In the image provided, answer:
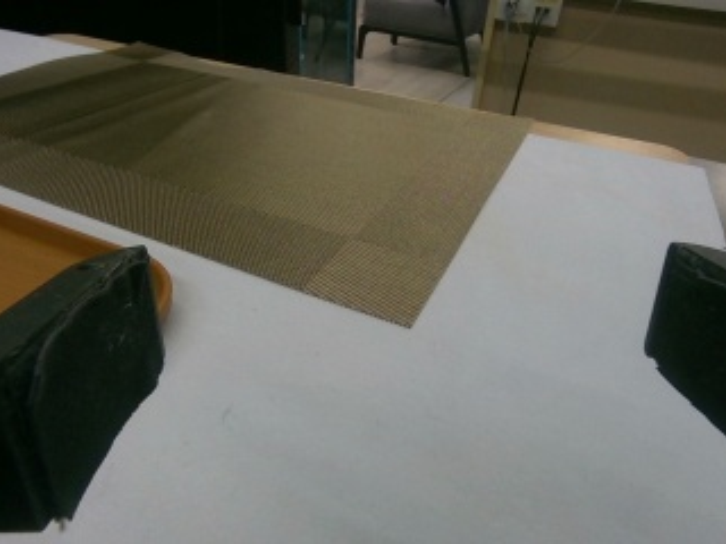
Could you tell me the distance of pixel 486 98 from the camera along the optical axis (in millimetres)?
1515

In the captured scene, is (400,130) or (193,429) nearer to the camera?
(193,429)

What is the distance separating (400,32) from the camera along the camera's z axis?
3.085 m

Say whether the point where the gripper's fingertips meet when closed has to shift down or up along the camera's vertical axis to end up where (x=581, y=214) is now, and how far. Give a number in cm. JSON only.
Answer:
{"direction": "up", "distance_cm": 4.1}

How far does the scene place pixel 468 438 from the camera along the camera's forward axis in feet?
0.534

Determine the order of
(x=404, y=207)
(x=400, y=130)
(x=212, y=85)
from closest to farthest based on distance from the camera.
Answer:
(x=404, y=207) → (x=400, y=130) → (x=212, y=85)

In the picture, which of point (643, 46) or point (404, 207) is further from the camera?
point (643, 46)

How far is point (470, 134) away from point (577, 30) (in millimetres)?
1198

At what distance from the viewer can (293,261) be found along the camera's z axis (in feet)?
0.789

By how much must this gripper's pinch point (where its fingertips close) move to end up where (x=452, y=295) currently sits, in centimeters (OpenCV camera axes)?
(3.1, 0.4, 11.2)

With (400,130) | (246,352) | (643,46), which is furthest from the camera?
(643,46)

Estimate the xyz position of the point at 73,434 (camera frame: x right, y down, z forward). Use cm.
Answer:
(-4.0, 2.2, 6.8)

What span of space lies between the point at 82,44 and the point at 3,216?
48.8 cm

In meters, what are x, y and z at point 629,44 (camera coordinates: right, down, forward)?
(0.715, -0.611, 1.303)

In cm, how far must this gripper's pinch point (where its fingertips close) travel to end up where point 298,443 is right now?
7.5

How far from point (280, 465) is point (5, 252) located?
0.173 meters

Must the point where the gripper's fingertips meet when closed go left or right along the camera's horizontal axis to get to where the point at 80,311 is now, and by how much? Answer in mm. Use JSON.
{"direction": "left", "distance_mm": 50}

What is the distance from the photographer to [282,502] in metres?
0.143

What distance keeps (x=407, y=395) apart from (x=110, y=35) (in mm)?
1246

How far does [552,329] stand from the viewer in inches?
8.21

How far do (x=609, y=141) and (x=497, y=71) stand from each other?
3.777 feet

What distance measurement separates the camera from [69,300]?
7.0 centimetres

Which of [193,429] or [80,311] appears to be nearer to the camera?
[80,311]

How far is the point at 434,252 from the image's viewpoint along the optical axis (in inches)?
9.90

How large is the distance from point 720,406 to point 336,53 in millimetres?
2090

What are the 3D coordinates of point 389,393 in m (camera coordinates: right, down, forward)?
(0.009, 0.044, 0.178)

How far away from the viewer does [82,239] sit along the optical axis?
22.5 cm
